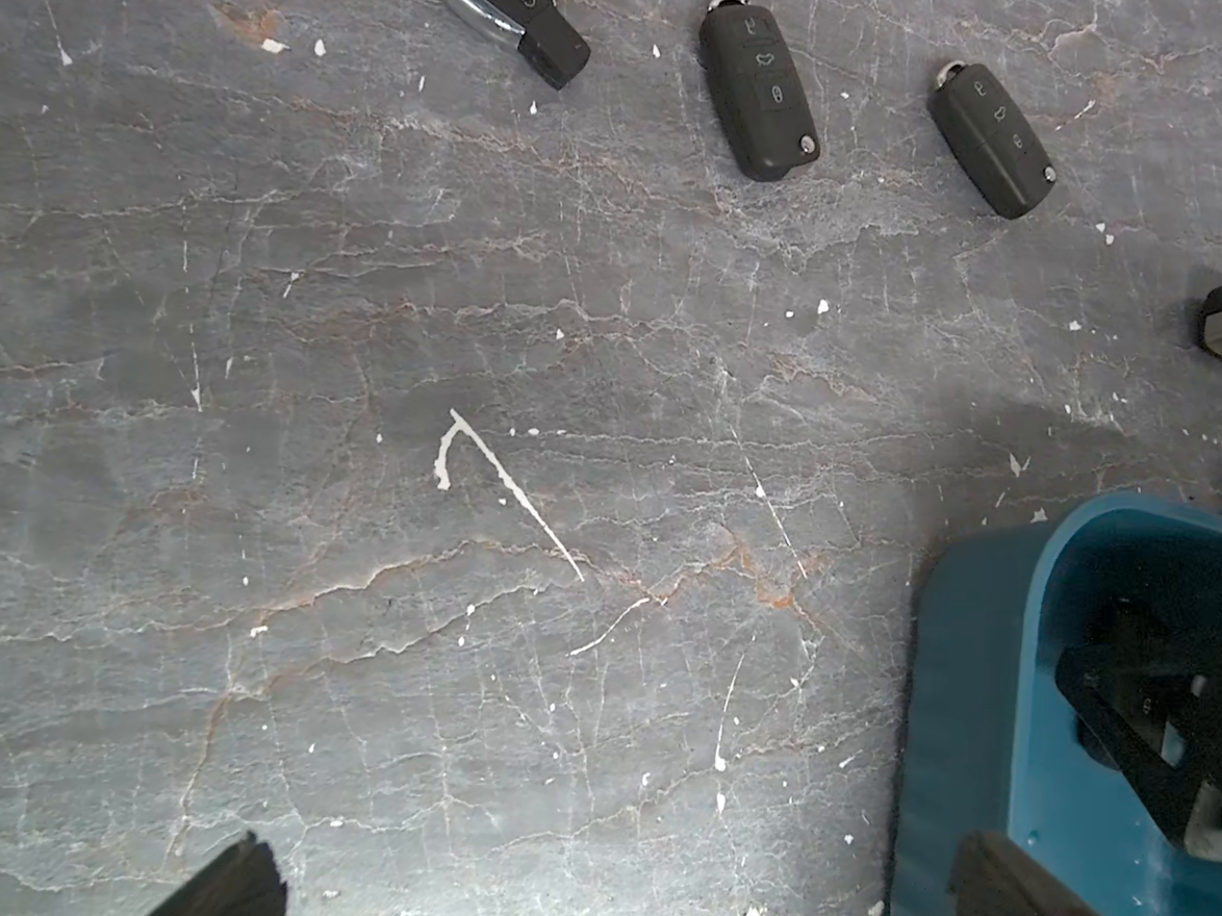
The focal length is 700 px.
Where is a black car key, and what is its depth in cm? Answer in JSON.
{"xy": [753, 72], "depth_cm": 26.6}
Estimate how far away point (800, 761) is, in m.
0.260
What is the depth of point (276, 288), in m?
0.223
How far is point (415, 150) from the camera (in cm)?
24.2
